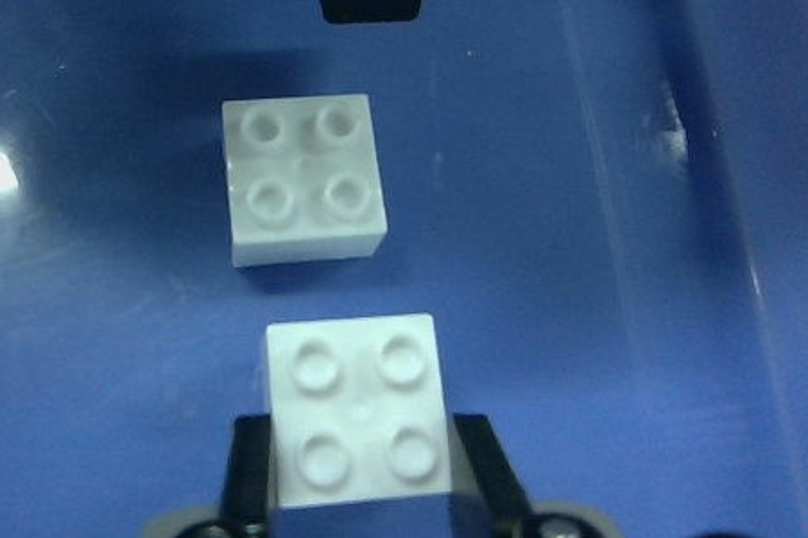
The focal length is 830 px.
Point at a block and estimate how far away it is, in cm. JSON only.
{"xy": [353, 382], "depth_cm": 15.3}
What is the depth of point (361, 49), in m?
0.209
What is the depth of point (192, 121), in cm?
19.9
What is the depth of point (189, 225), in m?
0.190
